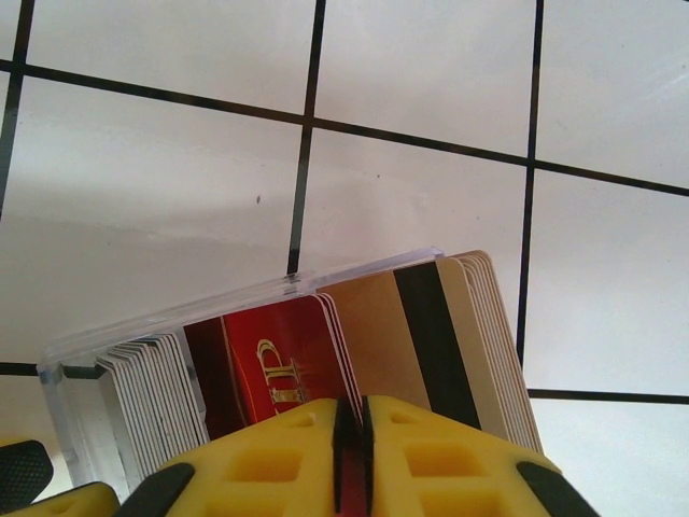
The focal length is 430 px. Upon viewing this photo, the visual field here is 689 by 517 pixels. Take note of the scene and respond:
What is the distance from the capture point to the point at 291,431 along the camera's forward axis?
0.074m

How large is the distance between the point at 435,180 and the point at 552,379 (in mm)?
101

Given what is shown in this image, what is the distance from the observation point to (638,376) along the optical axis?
7.74 inches

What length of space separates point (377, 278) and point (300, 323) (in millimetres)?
21

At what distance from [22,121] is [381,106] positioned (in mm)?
130

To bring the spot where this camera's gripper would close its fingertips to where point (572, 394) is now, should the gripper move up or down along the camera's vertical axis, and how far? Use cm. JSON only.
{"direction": "down", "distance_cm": 2.4}

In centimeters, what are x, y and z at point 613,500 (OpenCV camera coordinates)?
(12.1, 10.7, 18.9)

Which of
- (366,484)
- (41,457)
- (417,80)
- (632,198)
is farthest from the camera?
(632,198)

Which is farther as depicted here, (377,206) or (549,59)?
(549,59)

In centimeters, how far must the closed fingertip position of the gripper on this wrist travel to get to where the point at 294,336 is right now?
2.3

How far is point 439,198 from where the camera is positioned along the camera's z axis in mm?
178

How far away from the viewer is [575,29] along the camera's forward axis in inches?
7.85

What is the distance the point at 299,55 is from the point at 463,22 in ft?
0.250

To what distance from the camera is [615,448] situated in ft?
0.628

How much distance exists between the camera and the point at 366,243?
0.169 m

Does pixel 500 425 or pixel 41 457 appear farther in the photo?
pixel 41 457

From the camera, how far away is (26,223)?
0.142m

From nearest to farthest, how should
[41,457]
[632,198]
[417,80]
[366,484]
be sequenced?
1. [366,484]
2. [41,457]
3. [417,80]
4. [632,198]

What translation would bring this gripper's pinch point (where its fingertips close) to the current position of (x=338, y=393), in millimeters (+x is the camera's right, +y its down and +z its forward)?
(-3, -4, 6)

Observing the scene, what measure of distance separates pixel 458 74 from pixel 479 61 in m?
0.013

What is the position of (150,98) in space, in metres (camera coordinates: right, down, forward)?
(-0.070, -0.060, 0.153)

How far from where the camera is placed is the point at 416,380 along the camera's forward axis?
0.328 feet

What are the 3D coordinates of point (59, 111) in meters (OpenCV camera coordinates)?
(-0.099, -0.053, 0.146)

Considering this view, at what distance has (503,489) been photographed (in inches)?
2.24

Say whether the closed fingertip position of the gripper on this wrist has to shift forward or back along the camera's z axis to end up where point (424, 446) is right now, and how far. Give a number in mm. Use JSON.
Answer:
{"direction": "back", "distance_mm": 23}

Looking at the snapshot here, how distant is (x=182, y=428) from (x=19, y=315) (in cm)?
8.4
